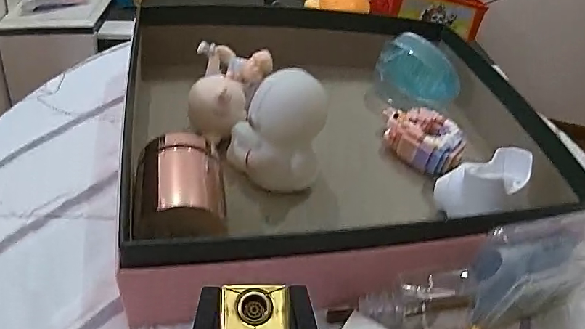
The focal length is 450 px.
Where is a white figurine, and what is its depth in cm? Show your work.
Position in the image: (268, 148)
Edges: (268, 190), (286, 68)
Span in pixels = √((286 - 268)² + (190 - 68)²) = 123 px
Real span ≈ 7.1 cm
Depth = focal length · real span / span in pixels = 450 · 7.1 / 123 = 26.0 cm
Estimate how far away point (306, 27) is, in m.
0.355
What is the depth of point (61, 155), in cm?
27.1
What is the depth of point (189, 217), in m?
0.194
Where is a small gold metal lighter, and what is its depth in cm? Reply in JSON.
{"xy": [252, 311], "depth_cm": 9.8}
